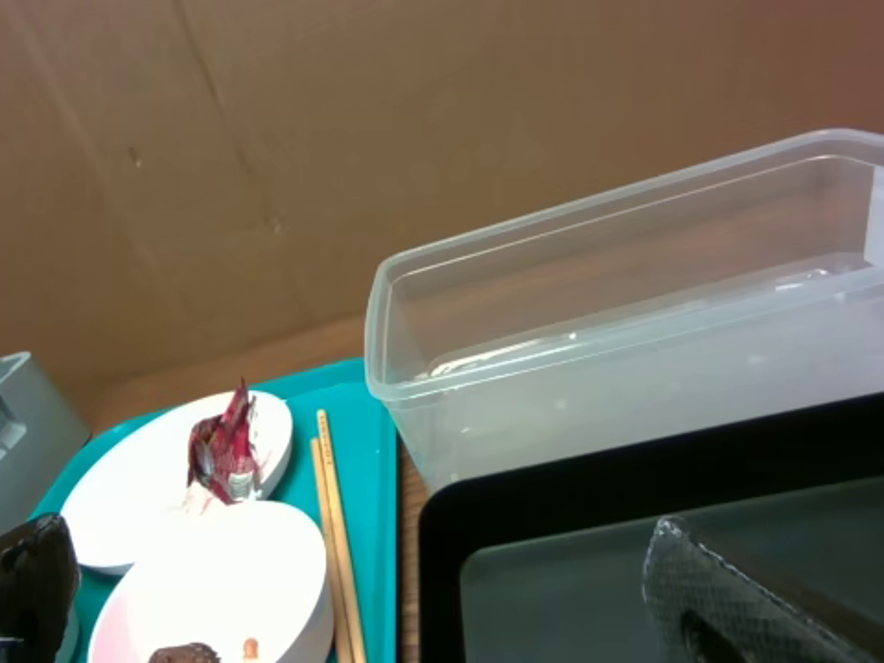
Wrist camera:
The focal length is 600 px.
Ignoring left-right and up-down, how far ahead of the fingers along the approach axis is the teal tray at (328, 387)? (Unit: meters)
0.376 m
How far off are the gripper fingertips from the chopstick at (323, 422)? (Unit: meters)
0.371 m
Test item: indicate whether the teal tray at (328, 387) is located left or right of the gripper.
Left
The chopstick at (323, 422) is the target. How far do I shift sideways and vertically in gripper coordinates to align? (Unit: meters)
Left 0.029 m, down 0.187 m
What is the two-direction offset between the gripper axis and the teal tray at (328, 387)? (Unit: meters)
Left 0.028 m, down 0.189 m
